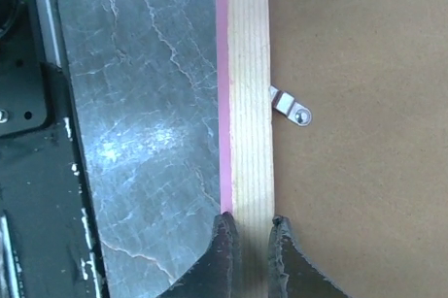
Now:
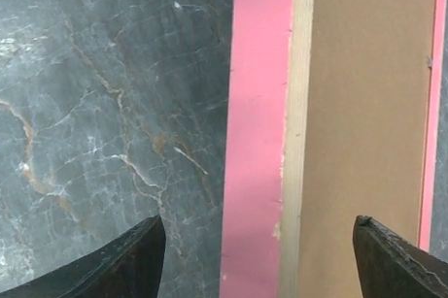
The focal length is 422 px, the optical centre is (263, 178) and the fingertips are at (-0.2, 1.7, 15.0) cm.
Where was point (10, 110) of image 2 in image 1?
[157, 264]
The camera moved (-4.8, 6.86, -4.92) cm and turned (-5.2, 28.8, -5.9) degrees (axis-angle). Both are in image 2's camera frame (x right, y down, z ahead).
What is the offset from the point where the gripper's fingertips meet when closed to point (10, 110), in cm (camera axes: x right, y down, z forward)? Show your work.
Same point in image 1: (157, 264)
Lens distortion: small
Without the rotation = (157, 264) rotated by (5.2, -28.8, 5.9) degrees = (-135, 217)
Disparity in x = -135 - 10 = -145 px
Pixels from centre = -135 - 263 = -398 px
Depth = (focal length * move right - pixels from centre * move ahead) / disparity = (422 * (-4.8) - (-398) * (-4.92)) / (-145) = (-2025.6 - 1958.16) / (-145) = -3983.76 / (-145) = 27.5 cm
Right of the camera: about -16.7 cm
Down from the camera: about -4.5 cm
From the fingertips = (right, down, depth) - fingertips = (-16.7, -4.5, 27.5) - (-0.2, 1.7, 15.0) = (-16.5, -6.2, 12.5) cm
Is that point where the fingertips would close? no
